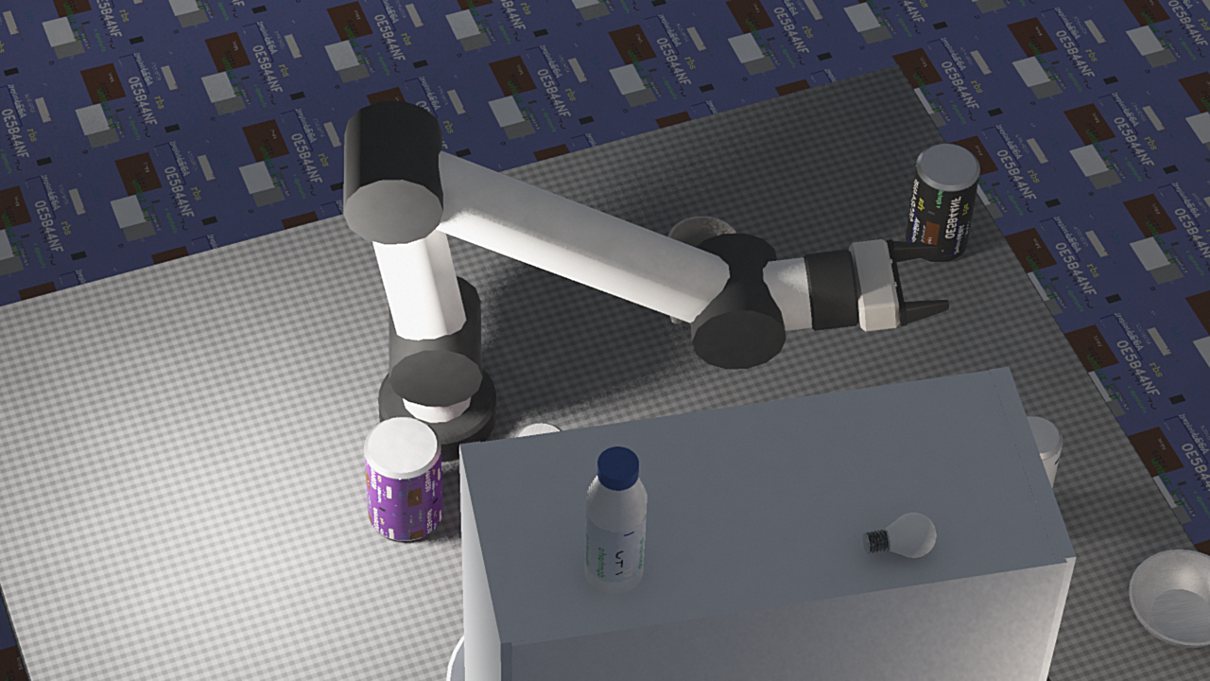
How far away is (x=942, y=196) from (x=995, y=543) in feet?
2.920

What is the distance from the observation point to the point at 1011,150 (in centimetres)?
438.5

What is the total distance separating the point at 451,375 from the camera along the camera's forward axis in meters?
2.984

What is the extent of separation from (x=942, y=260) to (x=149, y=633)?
0.923 meters

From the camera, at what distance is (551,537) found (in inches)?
91.73

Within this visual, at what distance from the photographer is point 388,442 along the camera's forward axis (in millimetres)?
2954

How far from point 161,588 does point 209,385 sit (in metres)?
0.252

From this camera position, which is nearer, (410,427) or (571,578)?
(571,578)

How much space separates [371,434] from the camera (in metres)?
2.959

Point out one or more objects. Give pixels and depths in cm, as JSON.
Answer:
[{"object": "bottle", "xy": [615, 523], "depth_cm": 222.9}, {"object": "can", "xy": [943, 200], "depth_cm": 317.6}]

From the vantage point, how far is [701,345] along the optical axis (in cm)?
295.7

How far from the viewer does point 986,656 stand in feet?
7.902

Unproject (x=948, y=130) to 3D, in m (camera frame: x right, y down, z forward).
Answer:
(0.491, -0.301, 4.408)

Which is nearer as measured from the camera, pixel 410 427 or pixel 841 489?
pixel 841 489

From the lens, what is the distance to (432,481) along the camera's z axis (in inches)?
116.50

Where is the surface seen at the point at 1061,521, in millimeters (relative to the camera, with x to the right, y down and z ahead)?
(348, 138, 2349)

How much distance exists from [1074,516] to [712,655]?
0.819 meters

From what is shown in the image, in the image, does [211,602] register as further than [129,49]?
No
